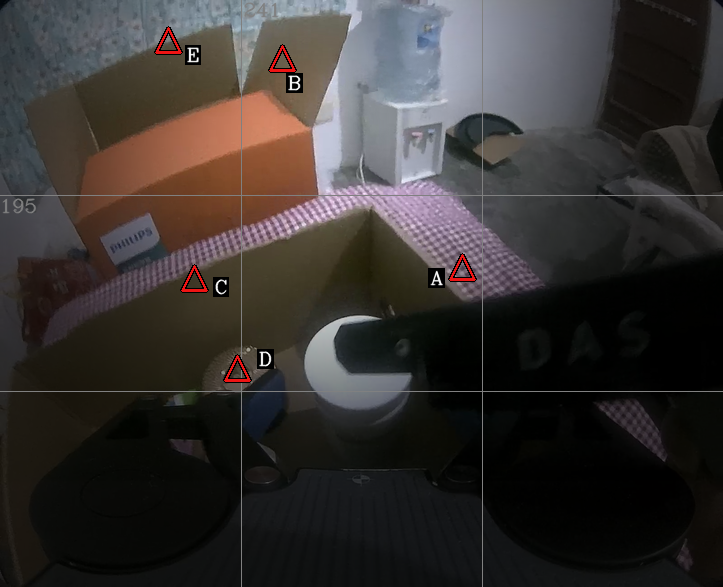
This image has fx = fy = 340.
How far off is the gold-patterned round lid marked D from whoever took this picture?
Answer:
215mm.
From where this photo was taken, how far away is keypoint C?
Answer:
193mm.
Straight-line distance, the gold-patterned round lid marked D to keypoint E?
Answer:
1099mm.
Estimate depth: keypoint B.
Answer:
544mm.
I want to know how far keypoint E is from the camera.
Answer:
689mm.
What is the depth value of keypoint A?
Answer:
334mm.
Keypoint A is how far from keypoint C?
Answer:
249mm.
